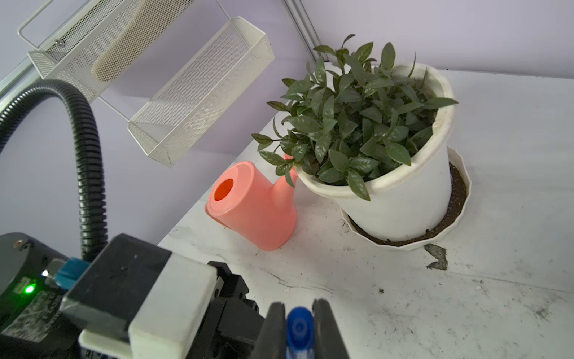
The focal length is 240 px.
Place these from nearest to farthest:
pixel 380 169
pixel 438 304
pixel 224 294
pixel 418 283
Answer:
1. pixel 224 294
2. pixel 380 169
3. pixel 438 304
4. pixel 418 283

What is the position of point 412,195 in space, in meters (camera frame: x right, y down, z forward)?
(0.119, 0.014, 0.225)

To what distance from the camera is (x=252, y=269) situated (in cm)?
42.0

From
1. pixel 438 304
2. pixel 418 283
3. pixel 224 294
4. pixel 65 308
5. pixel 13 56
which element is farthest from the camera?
pixel 13 56

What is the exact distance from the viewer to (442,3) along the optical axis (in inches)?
14.18

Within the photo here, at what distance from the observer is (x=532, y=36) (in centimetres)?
30.2

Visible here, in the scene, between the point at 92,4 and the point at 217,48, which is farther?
the point at 217,48

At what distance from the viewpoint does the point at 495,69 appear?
36.7cm

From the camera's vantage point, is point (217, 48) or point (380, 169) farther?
point (217, 48)

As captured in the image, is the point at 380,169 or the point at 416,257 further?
the point at 416,257

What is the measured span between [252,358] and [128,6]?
49.3cm

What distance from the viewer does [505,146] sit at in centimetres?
28.9

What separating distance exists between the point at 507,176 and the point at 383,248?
0.162 m

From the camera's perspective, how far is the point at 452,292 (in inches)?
9.61

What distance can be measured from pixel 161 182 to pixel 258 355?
0.672 metres

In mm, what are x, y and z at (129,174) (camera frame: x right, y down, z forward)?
(-385, -12, 616)

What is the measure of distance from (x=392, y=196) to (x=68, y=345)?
0.248 m

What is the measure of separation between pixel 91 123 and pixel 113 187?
59.8 cm

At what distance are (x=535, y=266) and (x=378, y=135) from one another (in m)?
0.191

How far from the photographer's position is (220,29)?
0.572 m

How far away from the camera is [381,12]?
46.0 cm

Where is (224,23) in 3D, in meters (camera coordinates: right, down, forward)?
(-0.147, -0.346, 0.577)

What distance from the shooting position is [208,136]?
0.670 metres
